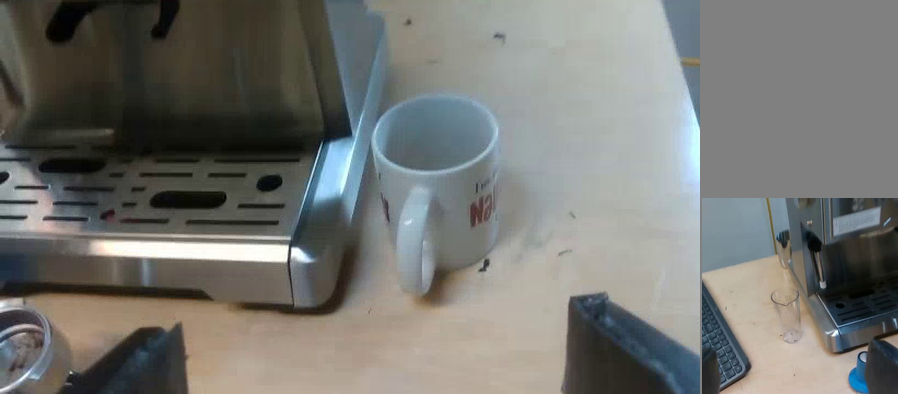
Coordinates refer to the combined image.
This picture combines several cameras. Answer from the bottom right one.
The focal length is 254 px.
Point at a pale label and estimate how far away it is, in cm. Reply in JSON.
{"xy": [855, 219], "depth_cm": 34.8}
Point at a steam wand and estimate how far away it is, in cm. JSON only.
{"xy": [819, 269], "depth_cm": 50.5}
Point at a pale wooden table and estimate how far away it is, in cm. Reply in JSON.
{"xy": [753, 278], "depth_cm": 74.5}
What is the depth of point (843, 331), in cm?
46.1
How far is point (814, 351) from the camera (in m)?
0.503
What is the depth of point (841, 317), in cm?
48.6
